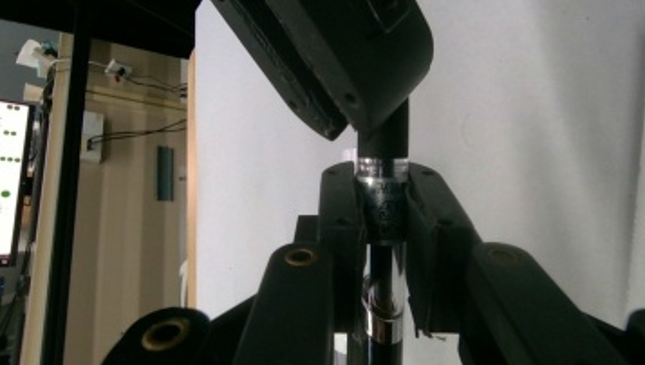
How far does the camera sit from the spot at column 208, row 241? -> About 405 mm
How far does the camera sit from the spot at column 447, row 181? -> About 173 mm
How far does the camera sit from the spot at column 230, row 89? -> About 392 mm
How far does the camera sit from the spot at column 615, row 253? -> About 119 mm
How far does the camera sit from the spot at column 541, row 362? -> About 46 mm
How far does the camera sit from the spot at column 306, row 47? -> About 75 mm
